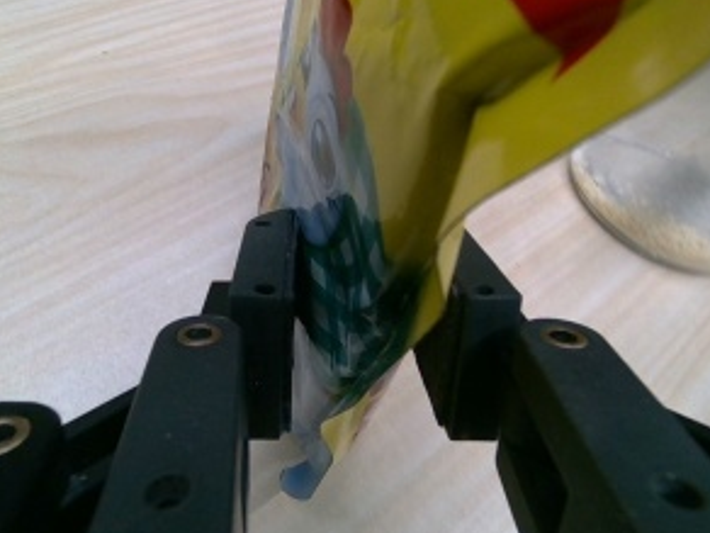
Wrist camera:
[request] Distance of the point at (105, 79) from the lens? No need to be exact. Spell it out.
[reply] Eight inches.
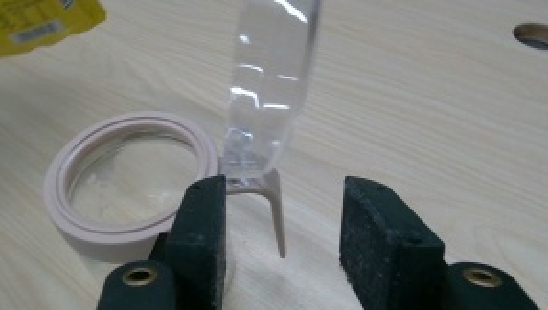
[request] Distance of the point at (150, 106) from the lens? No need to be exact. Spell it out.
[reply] Fourteen inches.
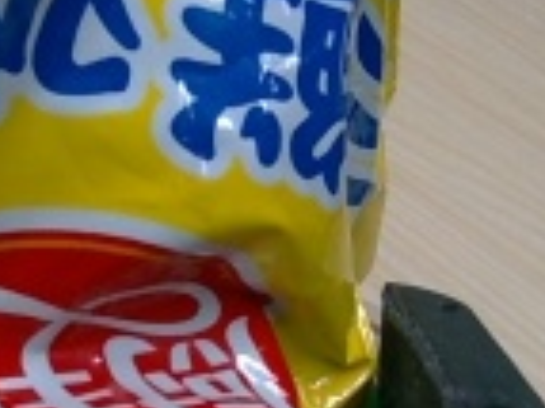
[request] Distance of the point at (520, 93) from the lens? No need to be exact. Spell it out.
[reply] Seventeen inches.
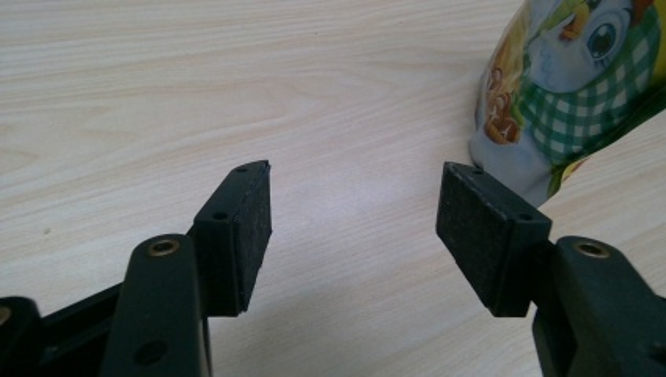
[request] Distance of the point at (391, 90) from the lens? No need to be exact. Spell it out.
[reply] Eight inches.
